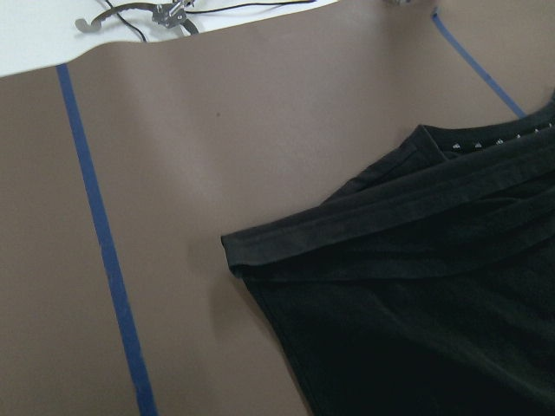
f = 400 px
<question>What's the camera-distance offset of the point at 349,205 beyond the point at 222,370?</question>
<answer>Around 6.0 cm.</answer>
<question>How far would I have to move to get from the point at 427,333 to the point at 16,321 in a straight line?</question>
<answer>Around 24.7 cm.</answer>
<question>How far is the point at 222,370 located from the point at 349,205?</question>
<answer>Around 14.1 cm.</answer>
